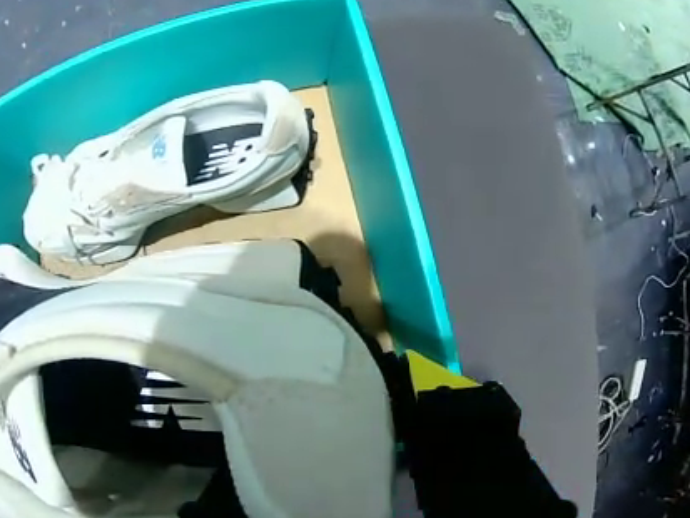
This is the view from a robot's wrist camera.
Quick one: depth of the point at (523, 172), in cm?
Around 36.5 centimetres.
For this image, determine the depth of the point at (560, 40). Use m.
It's about 1.287 metres away.
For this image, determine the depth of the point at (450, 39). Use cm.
Roughly 35.0 centimetres from the viewpoint.
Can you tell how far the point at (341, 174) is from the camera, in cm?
Somewhere near 32.8 centimetres.
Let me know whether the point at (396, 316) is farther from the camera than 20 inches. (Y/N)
N.
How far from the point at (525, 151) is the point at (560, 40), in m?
Best guess: 1.584 metres.
